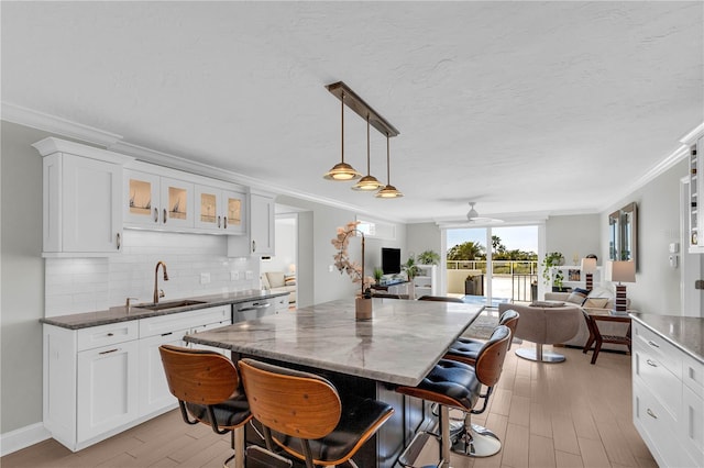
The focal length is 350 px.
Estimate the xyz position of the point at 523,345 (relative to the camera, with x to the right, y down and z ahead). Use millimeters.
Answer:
(2643, 1725, 5461)

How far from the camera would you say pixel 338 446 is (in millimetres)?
1396

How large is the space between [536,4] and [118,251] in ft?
10.9

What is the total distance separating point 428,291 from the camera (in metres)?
9.78

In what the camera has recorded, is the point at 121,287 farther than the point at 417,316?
Yes

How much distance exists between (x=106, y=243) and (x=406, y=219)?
308 inches

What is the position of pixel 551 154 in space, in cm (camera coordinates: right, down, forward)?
(203, -81, 359)

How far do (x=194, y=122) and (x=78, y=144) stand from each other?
2.94 feet

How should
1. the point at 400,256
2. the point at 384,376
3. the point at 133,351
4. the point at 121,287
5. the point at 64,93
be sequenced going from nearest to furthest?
the point at 384,376, the point at 64,93, the point at 133,351, the point at 121,287, the point at 400,256

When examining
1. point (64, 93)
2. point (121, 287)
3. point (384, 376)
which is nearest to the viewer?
point (384, 376)

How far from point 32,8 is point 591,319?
5773 millimetres

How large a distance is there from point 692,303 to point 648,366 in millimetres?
1505

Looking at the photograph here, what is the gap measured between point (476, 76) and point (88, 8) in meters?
1.92

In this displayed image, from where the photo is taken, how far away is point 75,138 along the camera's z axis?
293cm

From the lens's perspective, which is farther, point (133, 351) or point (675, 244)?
point (675, 244)

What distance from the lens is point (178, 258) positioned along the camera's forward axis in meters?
3.90

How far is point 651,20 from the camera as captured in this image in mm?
1547

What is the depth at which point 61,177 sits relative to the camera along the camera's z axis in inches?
105

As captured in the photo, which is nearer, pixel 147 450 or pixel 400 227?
pixel 147 450

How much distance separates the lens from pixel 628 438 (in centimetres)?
268

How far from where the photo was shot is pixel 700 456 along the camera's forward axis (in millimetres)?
1640

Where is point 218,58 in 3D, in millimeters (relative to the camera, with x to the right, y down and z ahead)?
(-710, -932, 1878)

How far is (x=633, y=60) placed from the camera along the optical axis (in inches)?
73.7
